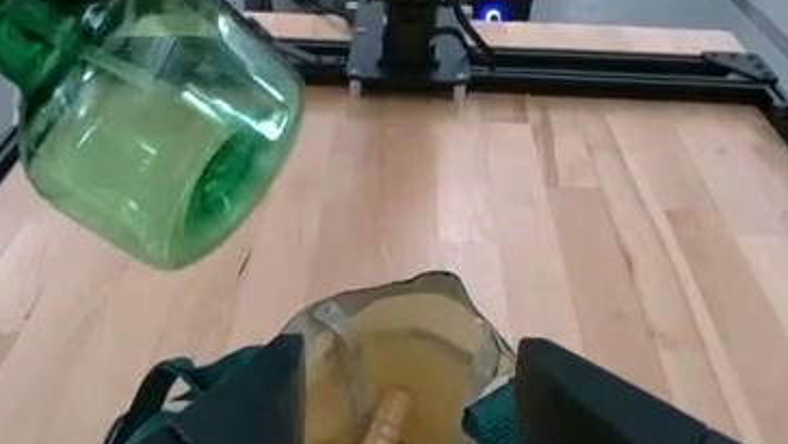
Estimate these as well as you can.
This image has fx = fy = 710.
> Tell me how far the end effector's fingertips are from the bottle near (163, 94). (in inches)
It measures 5.3 inches.
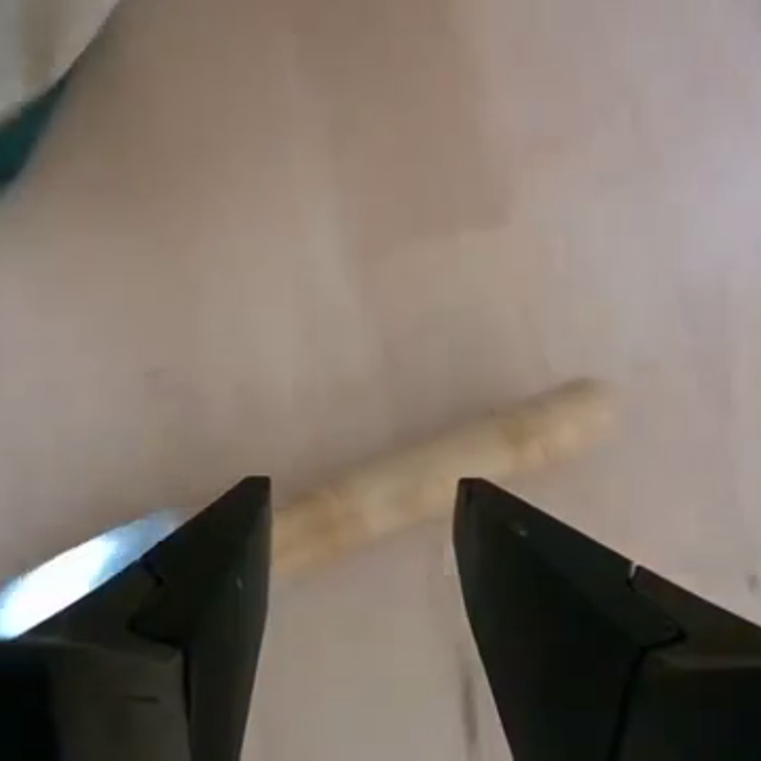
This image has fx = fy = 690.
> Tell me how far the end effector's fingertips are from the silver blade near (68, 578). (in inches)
It measures 3.7 inches.
